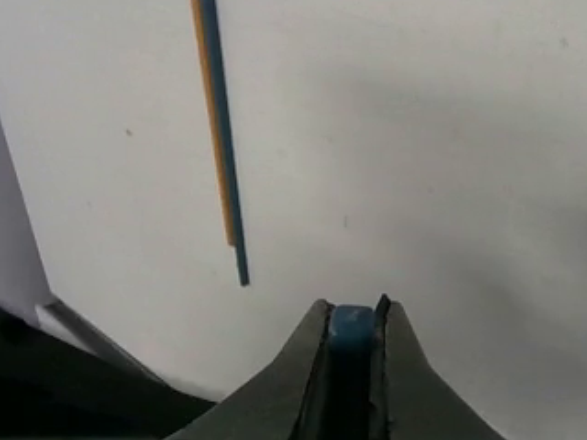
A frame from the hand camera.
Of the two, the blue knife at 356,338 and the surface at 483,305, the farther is the surface at 483,305.
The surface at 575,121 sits 8 inches from the camera.
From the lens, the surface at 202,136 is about 16 inches away.
